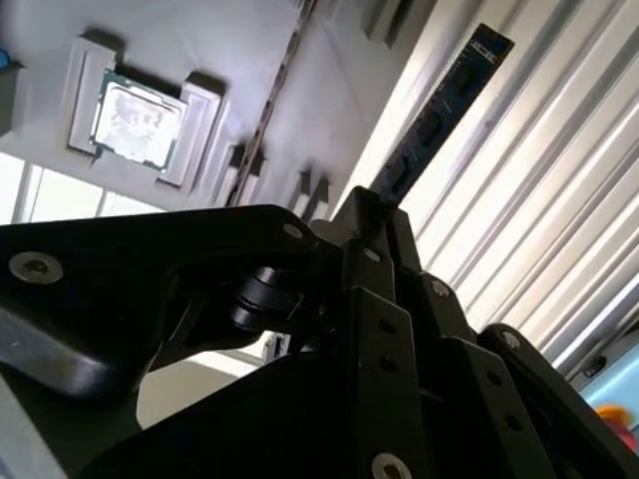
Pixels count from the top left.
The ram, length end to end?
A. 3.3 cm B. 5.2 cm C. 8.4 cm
B
